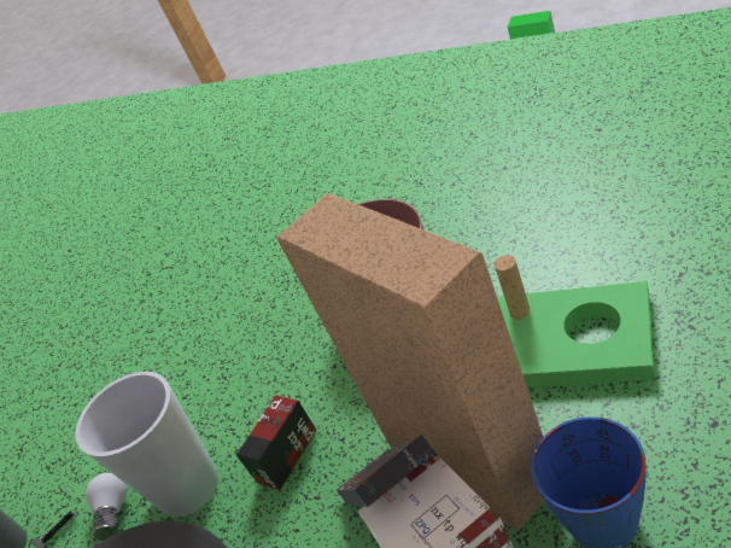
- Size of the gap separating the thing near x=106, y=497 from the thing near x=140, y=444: 19 mm
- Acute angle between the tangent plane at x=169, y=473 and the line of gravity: 6°
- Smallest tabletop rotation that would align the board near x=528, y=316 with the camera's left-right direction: 12°
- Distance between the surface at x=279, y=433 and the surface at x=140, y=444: 90 mm
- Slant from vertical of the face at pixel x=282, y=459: 0°
